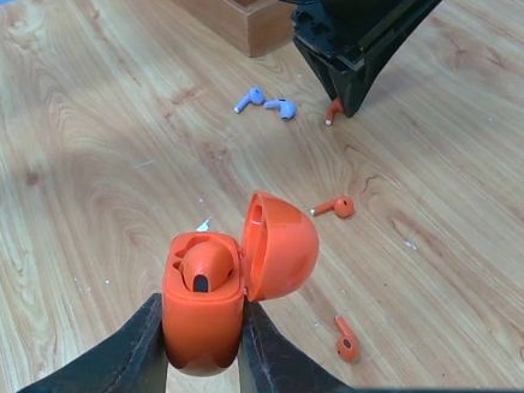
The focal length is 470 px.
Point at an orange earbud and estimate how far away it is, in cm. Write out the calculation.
Pixel: (346, 344)
Edge pixels: (346, 323), (348, 360)
Span in pixels = sqrt((348 - 346)**2 + (360 - 323)**2) = 37 px
Actual span ~ 2.5 cm
Depth = focal length * actual span / span in pixels = 470 * 2.5 / 37 = 31.8 cm
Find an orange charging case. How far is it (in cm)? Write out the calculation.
Pixel: (213, 273)
Edge pixels: (164, 343), (289, 205)
Span in pixels = sqrt((289 - 164)**2 + (343 - 205)**2) = 186 px
Actual span ~ 4.6 cm
Depth = focal length * actual span / span in pixels = 470 * 4.6 / 186 = 11.6 cm
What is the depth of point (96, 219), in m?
0.393
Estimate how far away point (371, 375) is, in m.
0.298
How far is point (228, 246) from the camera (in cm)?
12.4
